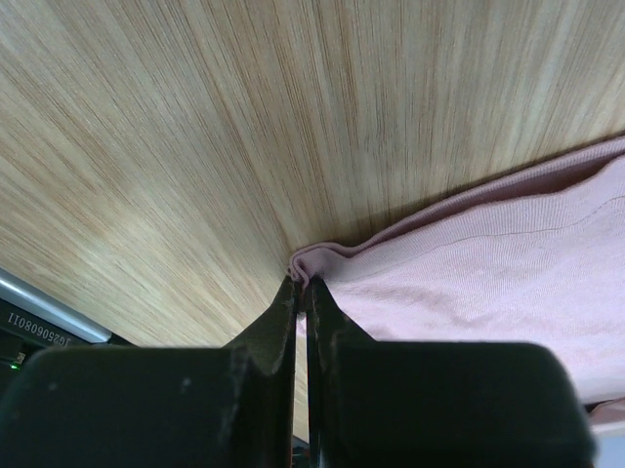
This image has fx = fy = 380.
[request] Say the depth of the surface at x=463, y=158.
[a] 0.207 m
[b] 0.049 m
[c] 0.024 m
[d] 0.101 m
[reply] [d] 0.101 m
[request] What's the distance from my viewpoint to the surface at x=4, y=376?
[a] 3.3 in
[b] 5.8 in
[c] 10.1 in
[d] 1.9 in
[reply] [b] 5.8 in
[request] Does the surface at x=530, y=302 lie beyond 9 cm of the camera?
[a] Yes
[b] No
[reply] [a] Yes
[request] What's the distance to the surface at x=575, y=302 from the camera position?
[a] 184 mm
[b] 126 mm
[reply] [a] 184 mm
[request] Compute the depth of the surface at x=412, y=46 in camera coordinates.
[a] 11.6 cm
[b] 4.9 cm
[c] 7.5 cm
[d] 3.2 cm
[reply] [c] 7.5 cm
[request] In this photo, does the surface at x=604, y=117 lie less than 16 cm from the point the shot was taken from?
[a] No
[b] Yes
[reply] [b] Yes
